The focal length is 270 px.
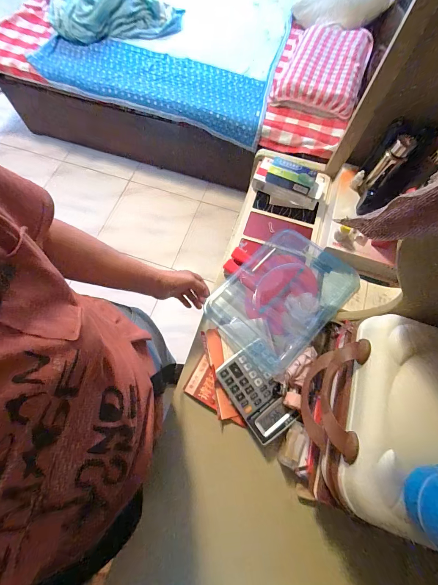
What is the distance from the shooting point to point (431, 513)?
1.055ft

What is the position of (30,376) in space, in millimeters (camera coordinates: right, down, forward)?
(-140, 62, 202)

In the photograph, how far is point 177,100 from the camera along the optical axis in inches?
53.56

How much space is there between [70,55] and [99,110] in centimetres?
35.1

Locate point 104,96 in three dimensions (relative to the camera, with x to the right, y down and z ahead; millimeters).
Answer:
(-635, -1091, 1446)

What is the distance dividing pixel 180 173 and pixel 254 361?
163.3cm

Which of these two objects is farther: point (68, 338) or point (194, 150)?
point (194, 150)

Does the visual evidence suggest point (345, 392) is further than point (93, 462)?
Yes

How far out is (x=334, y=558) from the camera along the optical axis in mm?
531

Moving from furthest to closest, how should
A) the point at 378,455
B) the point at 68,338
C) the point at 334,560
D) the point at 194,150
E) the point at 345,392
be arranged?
the point at 194,150 > the point at 334,560 > the point at 345,392 > the point at 378,455 > the point at 68,338

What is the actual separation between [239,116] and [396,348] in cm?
131.8

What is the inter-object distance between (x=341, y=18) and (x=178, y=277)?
6.386 feet

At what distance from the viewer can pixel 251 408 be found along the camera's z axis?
1.925ft

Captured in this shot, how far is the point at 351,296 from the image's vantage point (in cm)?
63.7

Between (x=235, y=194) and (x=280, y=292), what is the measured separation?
130.8 cm

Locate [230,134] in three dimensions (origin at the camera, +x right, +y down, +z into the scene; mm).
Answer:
(61, -832, 1387)

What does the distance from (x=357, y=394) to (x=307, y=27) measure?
1.974 m

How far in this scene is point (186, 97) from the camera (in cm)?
137.0

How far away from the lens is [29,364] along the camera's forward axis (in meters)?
0.203

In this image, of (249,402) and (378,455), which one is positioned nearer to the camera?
(378,455)

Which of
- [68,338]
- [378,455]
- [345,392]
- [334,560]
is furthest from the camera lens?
[334,560]

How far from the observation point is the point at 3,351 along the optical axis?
0.187 m

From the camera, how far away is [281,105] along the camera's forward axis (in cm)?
132.0
